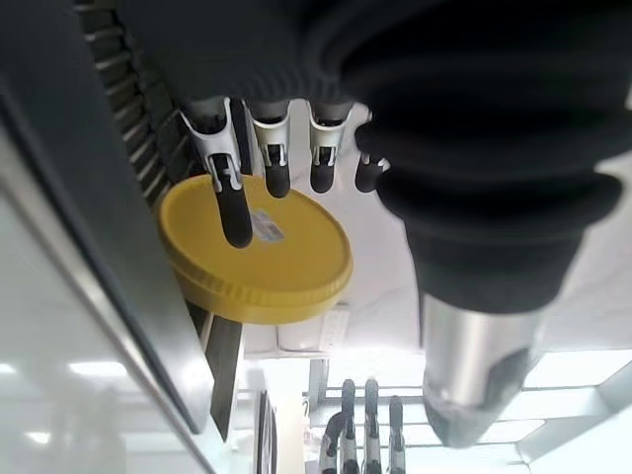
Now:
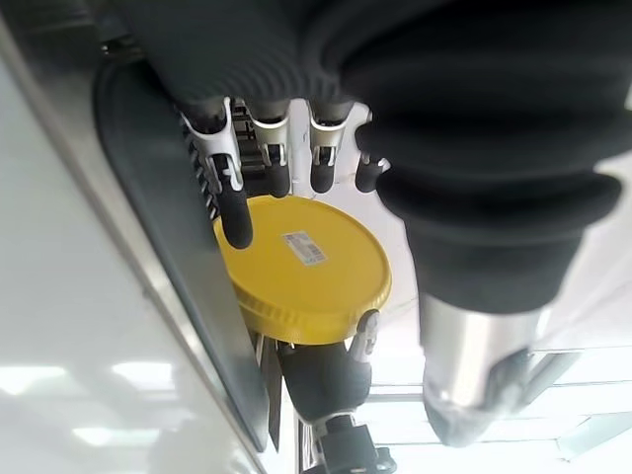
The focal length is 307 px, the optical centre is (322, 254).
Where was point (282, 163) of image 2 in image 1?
on the gripper
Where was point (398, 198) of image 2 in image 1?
on the gripper
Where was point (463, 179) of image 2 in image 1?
on the gripper
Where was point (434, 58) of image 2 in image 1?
on the gripper
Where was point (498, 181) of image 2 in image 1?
on the gripper
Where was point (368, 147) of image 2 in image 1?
on the gripper
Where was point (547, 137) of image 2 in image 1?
on the gripper
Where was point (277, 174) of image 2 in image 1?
on the gripper
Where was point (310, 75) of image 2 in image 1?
on the gripper
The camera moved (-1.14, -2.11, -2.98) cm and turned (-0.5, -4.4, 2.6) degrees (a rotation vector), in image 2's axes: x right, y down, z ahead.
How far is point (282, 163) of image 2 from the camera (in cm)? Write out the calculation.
Match in image 1: it moves with the camera, so can't triangulate
Estimated depth ≈ 15.8 cm
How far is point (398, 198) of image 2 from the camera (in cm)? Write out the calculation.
Match in image 1: it moves with the camera, so can't triangulate
Estimated depth ≈ 6.3 cm
